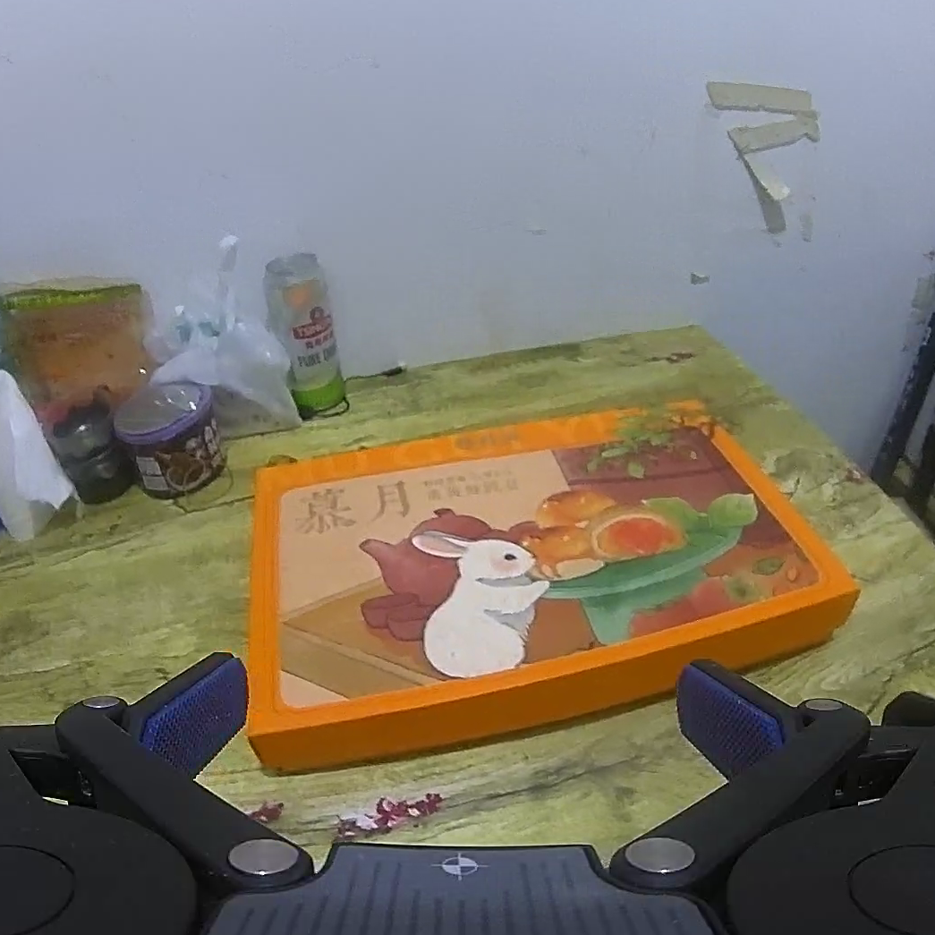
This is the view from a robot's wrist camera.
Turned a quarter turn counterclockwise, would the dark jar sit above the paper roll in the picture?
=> Yes.
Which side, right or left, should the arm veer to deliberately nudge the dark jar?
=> Left.
